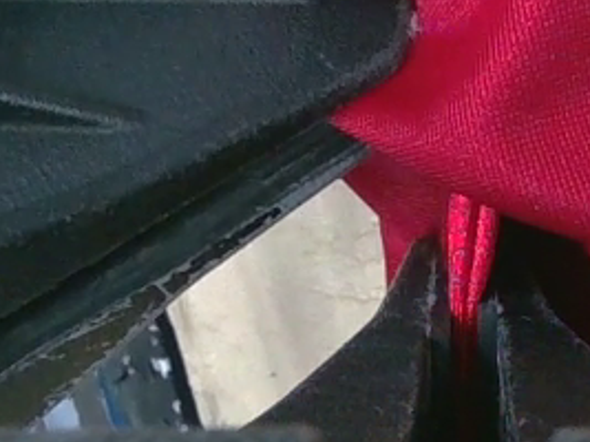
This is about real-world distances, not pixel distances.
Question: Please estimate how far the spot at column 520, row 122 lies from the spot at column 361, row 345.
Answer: 0.030 meters

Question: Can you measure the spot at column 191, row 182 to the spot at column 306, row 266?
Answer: 0.107 meters

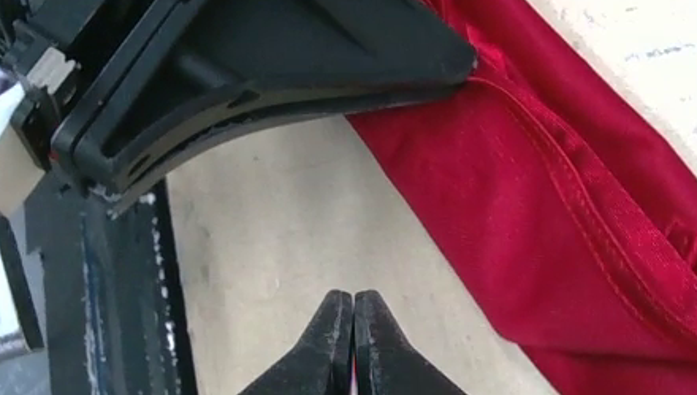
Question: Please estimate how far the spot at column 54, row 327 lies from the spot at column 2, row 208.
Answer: 0.235 meters

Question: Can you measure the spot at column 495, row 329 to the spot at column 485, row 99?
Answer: 0.072 meters

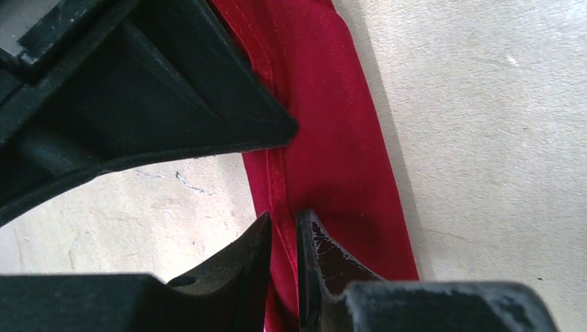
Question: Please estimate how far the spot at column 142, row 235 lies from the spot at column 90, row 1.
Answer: 0.184 meters

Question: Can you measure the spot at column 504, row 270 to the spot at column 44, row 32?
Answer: 0.171 meters

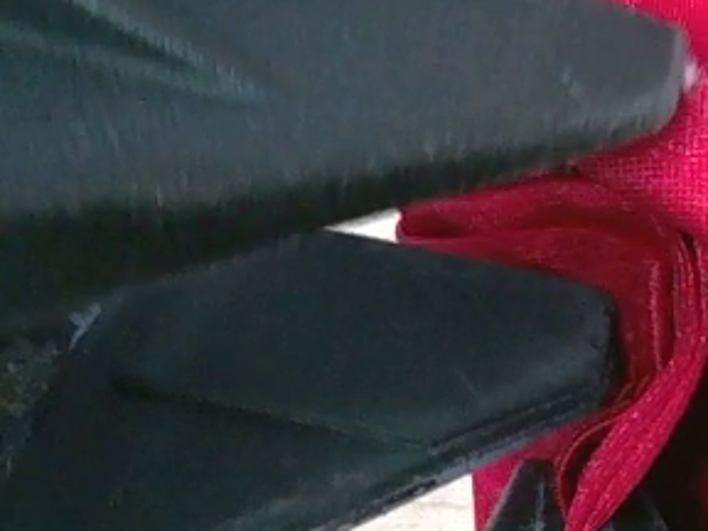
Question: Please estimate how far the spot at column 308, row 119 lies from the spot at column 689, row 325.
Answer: 0.050 meters

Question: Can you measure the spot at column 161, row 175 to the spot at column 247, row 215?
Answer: 0.007 meters

